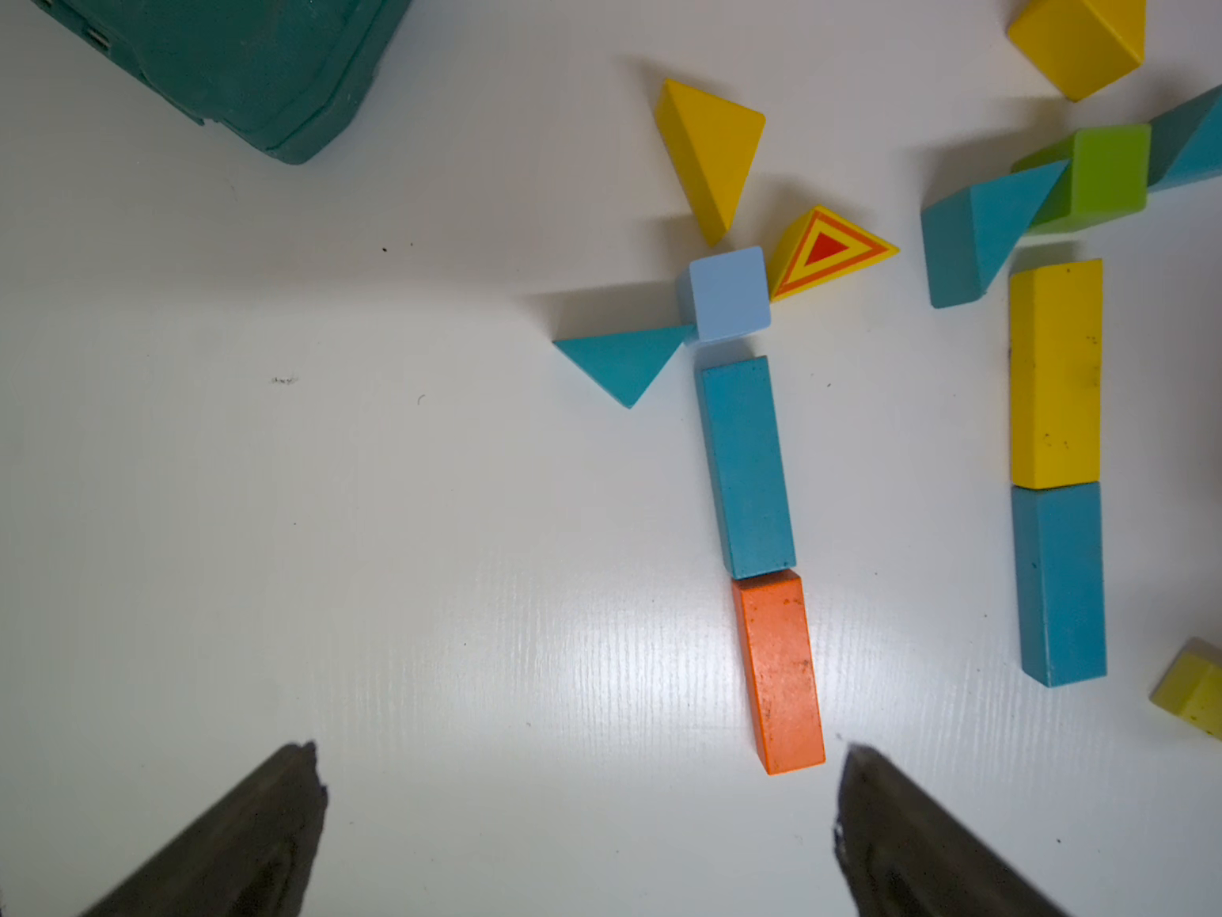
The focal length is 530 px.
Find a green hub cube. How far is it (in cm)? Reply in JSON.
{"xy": [1100, 189], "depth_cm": 20.6}
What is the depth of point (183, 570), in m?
0.251
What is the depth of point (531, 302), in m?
0.237
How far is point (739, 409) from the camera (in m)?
0.231
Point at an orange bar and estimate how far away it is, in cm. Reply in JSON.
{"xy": [768, 599], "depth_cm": 24.3}
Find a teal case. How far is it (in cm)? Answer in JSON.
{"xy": [261, 67], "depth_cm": 17.6}
